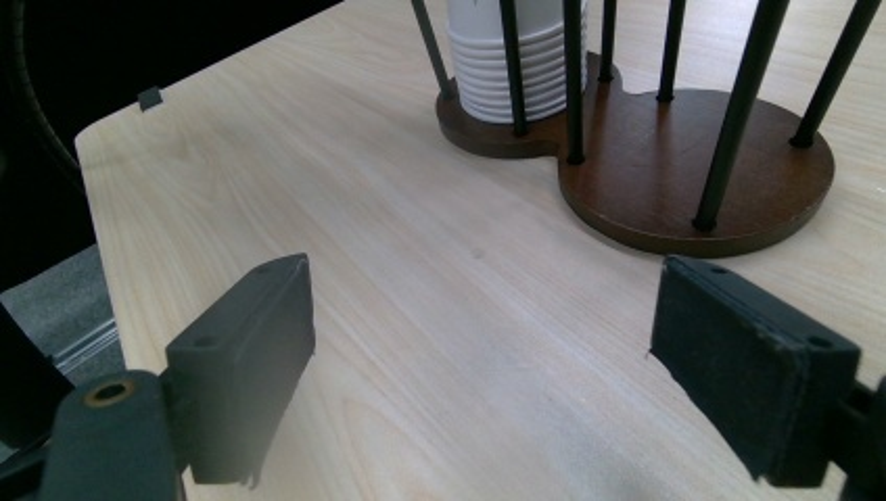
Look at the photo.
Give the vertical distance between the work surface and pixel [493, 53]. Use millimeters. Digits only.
52

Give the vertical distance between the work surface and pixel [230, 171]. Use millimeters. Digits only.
0

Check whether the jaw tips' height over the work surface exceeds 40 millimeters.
yes

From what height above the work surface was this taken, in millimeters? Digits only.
148

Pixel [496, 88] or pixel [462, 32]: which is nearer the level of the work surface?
pixel [496, 88]

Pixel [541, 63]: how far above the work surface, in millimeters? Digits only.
42

